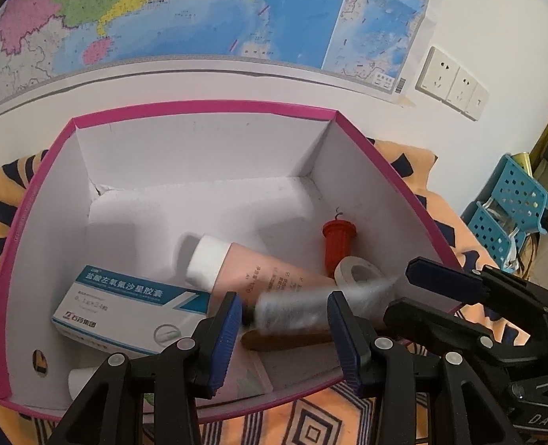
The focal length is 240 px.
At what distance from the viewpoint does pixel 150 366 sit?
6.6 cm

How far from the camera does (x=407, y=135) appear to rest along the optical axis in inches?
15.10

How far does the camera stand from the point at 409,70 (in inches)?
11.12

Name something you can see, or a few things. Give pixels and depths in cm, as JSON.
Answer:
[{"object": "medicine carton", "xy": [126, 309], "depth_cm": 14.3}]

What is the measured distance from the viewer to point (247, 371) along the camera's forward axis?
0.158 meters

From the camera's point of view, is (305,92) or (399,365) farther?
(305,92)

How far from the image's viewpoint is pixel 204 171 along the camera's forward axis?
272mm

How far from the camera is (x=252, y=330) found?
168 mm

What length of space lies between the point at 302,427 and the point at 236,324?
0.118 meters

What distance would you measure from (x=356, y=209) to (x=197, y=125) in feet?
0.612

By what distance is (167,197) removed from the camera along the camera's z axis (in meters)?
0.258

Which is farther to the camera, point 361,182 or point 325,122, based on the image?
point 325,122

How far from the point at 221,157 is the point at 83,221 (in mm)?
172

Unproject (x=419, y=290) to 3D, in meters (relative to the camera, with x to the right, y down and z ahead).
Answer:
(0.122, 0.056, 0.173)

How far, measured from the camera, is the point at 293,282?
0.181m

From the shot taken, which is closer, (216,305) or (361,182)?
(216,305)

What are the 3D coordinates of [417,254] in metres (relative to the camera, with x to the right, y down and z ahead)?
(0.118, 0.026, 0.176)

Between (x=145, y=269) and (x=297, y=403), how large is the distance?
173mm
